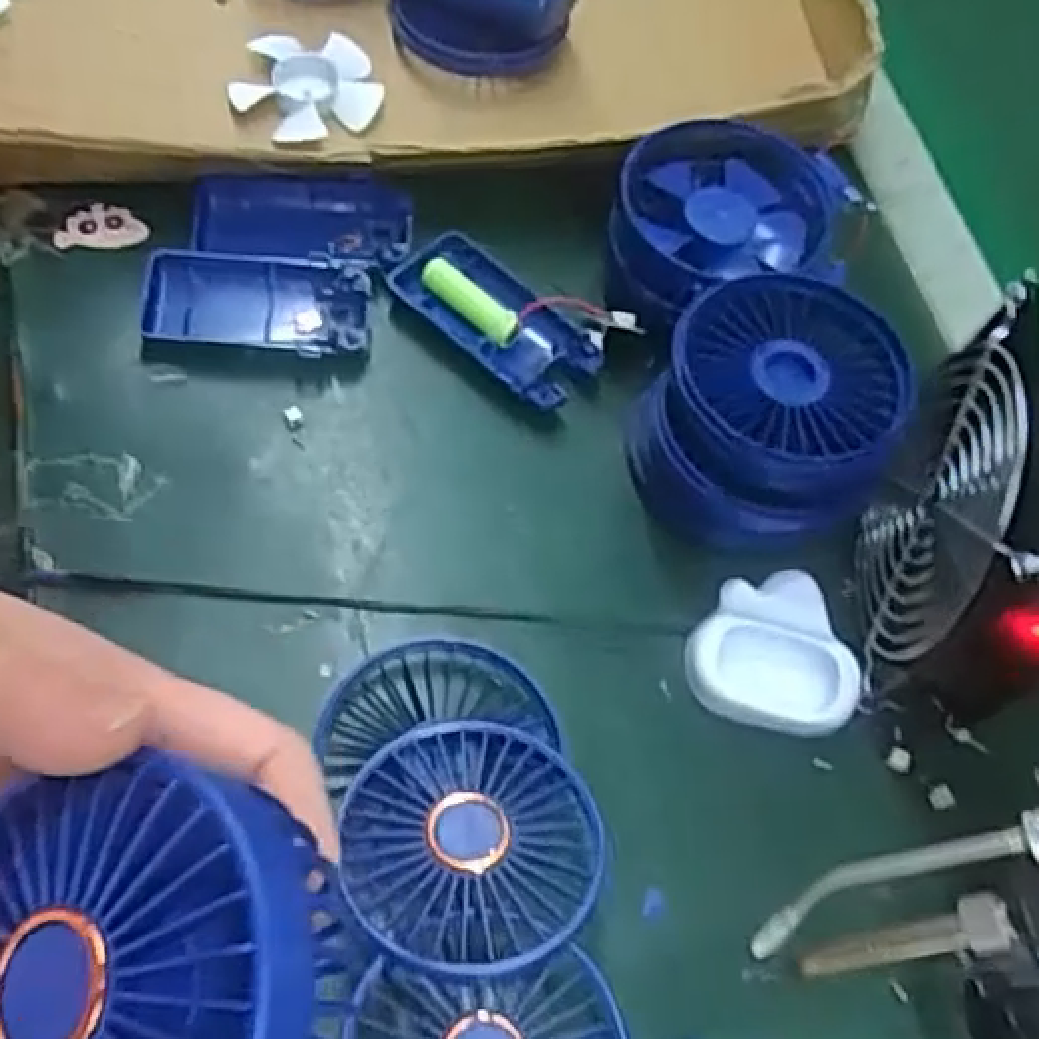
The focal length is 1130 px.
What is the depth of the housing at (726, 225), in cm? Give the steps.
Edges: (607, 225), (836, 225)
True span ~ 9.9 cm
Span in pixels = 836 - 607 = 229 px
Distance = focal length * true span / span in pixels = 1130 * 9.9 / 229 = 48.9 cm
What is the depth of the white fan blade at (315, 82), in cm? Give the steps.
Edges: (226, 89), (384, 89)
True span ~ 7.6 cm
Span in pixels = 384 - 226 = 158 px
Distance = focal length * true span / span in pixels = 1130 * 7.6 / 158 = 54.4 cm
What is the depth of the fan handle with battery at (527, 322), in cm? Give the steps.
Edges: (431, 240), (598, 374)
True span ~ 9.3 cm
Span in pixels = sqrt((598 - 431)**2 + (374 - 240)**2) = 214 px
Distance = focal length * true span / span in pixels = 1130 * 9.3 / 214 = 49.1 cm
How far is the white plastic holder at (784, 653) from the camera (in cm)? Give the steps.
Edges: (684, 671), (862, 671)
True span ~ 6.7 cm
Span in pixels = 862 - 684 = 178 px
Distance = focal length * true span / span in pixels = 1130 * 6.7 / 178 = 42.5 cm
